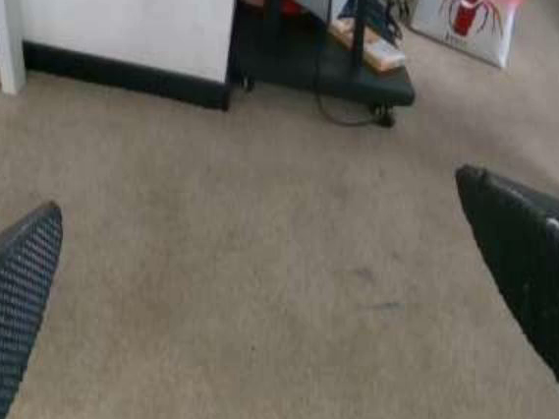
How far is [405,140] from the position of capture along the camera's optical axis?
3.589ft

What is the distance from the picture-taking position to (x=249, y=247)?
2.522ft

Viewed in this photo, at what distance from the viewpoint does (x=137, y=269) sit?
685 mm

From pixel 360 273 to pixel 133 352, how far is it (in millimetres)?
370

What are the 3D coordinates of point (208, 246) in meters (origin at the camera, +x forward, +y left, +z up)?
(0.748, 0.110, -0.045)

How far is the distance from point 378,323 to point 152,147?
0.457m

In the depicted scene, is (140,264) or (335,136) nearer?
(140,264)

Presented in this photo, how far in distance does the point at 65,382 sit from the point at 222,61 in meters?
0.574

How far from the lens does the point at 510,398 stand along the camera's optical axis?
0.700m

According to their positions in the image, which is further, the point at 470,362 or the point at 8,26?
the point at 8,26

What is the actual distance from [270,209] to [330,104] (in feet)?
1.192

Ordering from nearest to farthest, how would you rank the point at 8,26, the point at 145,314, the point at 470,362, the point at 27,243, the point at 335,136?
the point at 27,243 < the point at 145,314 < the point at 470,362 < the point at 8,26 < the point at 335,136

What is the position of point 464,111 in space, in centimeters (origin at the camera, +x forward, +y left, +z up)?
(125.3, -46.1, 18.5)

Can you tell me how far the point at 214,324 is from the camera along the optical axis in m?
0.658

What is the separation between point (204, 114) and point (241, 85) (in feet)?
0.471

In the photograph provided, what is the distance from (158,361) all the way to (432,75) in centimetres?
103.9

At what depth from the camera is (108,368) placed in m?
0.577

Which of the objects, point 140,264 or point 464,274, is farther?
point 464,274

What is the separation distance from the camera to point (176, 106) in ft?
3.216

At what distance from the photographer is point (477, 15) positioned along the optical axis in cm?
143.3

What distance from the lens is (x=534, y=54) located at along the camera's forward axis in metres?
1.646

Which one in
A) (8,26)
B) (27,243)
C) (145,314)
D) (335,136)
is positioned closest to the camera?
(27,243)

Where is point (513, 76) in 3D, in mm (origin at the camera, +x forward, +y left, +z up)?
(1479, -685, 296)
